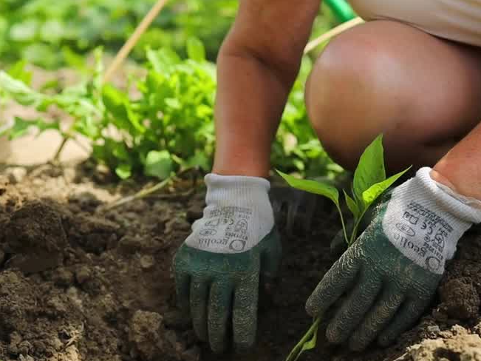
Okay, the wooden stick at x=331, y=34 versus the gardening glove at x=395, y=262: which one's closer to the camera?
The gardening glove
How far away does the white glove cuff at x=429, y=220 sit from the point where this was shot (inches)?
49.8 in
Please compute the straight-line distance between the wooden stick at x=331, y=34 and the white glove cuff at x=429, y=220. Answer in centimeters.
57.0 cm
